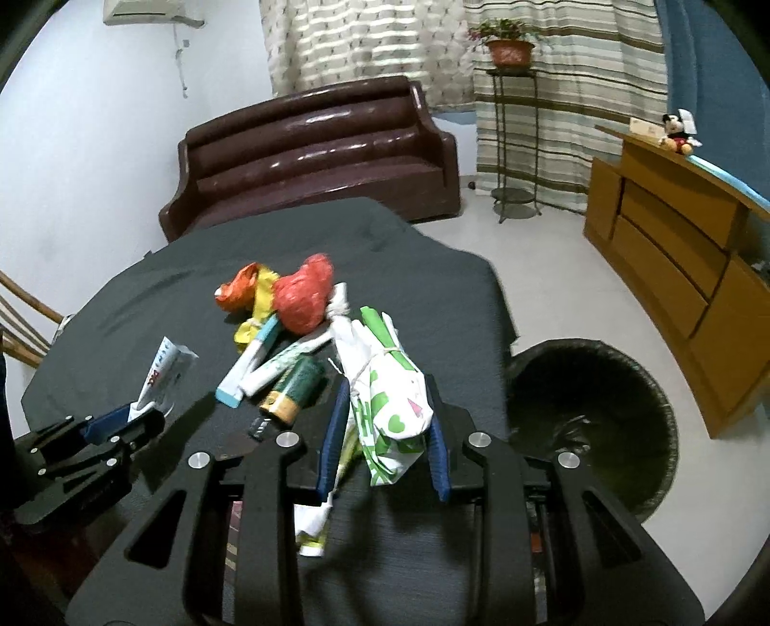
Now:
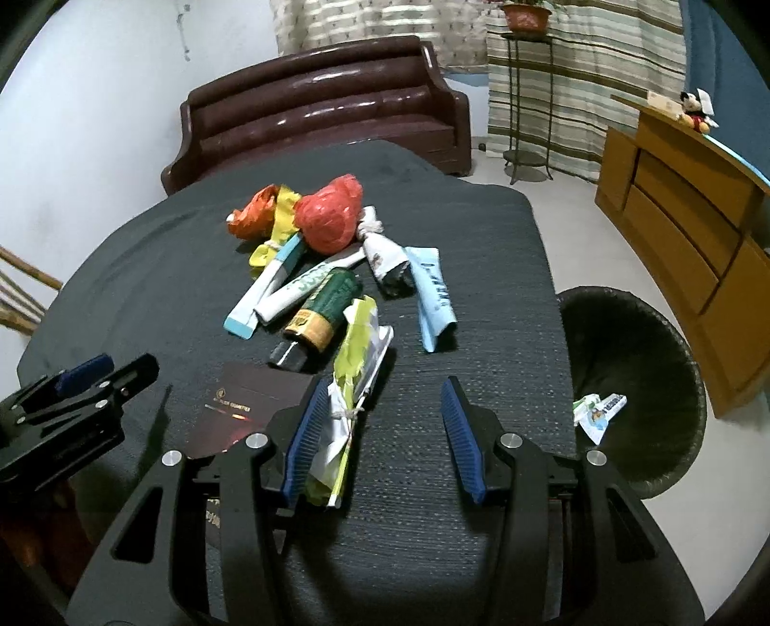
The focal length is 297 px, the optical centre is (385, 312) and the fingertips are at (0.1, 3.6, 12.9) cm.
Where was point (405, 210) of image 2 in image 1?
[376, 282]
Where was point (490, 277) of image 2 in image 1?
[441, 357]
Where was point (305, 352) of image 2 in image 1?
[276, 426]
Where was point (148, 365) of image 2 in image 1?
[154, 421]
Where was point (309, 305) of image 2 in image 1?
[278, 386]
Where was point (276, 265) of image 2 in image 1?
[257, 345]
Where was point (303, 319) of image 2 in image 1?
[273, 399]
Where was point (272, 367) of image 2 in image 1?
[251, 437]
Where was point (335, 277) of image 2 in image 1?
[300, 362]
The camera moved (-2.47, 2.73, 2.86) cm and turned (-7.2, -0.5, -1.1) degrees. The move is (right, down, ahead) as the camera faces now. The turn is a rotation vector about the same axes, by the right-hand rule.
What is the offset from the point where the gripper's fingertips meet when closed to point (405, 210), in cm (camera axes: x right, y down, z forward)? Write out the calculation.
In image 1: (376, 282)
Lens distortion: too large to triangulate
Depth ≈ 24.4 cm
Right of the camera ≈ 1.7 cm
Down from the camera ≈ -8.8 cm
Offset = (right, down, depth) - fingertips = (1.7, -8.8, 24.4) - (0.1, 3.6, 12.9) = (1.6, -12.4, 11.5) cm
Between the fingers? no
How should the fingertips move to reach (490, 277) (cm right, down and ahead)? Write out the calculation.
In image 1: (441, 357)
Lens distortion: too large to triangulate
Depth ≈ 17.5 cm
Right of the camera ≈ 6.5 cm
Down from the camera ≈ -2.2 cm
Offset = (right, down, depth) - fingertips = (6.5, -2.2, 17.5) - (0.1, 3.6, 12.9) = (6.4, -5.8, 4.6) cm
Between the fingers? no
